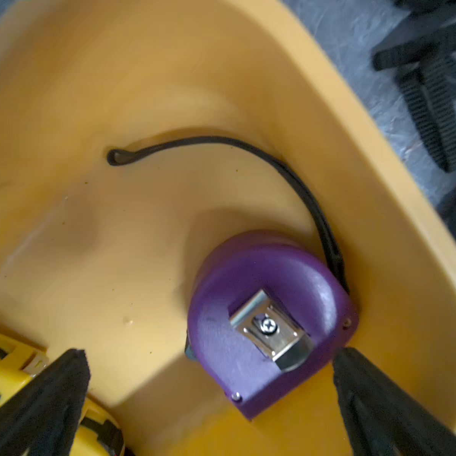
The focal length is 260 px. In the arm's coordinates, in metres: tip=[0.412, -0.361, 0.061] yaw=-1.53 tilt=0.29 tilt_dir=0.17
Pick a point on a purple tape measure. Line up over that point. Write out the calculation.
Purple tape measure: pixel (263, 316)
Spot straight below the gripper: (204, 341)
Offset right in the picture ≈ 0.025 m
Offset up in the picture ≈ 0.014 m
Picture right, in the arm's axes = (cos(yaw), sin(yaw)) = (cos(-1.53), sin(-1.53)) = (0.041, -0.999)
Picture up, in the arm's axes = (-sin(yaw), cos(yaw)) = (0.999, 0.041)
Move = offset right × picture right + offset up × picture up = 0.025 × (0.041, -0.999) + 0.014 × (0.999, 0.041) = (0.015, -0.024) m
New position = tip + move = (0.412, -0.361) + (0.015, -0.024) = (0.427, -0.385) m
Distance to move = √(0.015² + (-0.024)²) = 0.028 m
Lined up before moving (within 0.02 m)? 0.028 ≥ 0.02, so no
